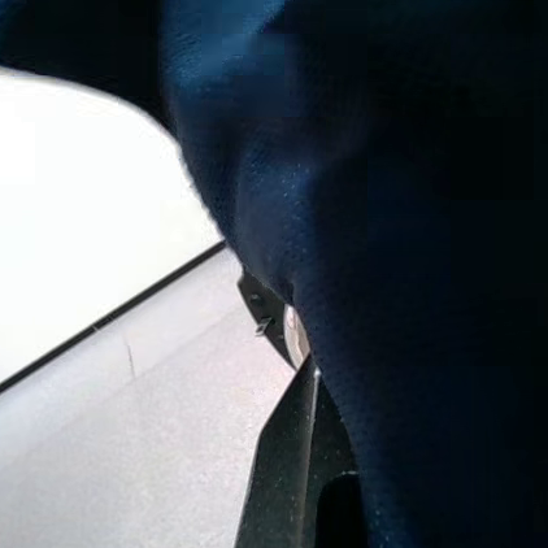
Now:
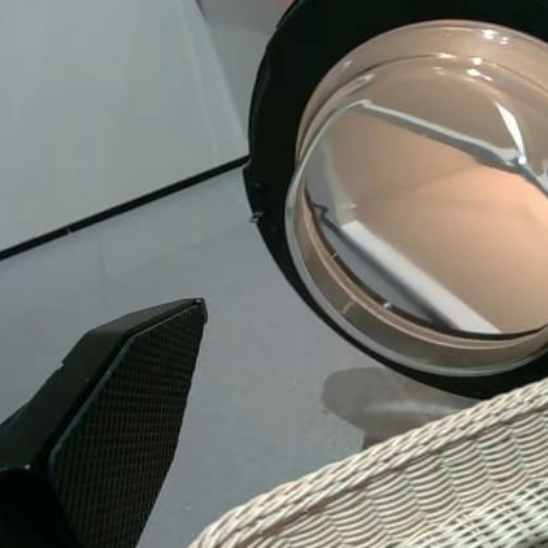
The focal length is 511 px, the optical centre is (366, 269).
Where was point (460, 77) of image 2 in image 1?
hidden
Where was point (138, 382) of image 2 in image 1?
on the gripper
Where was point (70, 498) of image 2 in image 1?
on the gripper
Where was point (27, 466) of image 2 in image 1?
on the gripper
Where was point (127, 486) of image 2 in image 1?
on the gripper
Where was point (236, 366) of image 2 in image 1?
hidden
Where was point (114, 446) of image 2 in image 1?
on the gripper
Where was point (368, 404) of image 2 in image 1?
hidden
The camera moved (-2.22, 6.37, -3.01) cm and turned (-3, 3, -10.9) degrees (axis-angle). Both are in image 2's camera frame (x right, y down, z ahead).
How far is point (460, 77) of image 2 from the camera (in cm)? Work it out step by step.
In image 1: hidden, so can't triangulate
Estimated depth ≈ 34.2 cm
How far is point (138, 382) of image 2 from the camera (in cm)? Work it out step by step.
In image 1: it moves with the camera, so can't triangulate
Estimated depth ≈ 8.1 cm
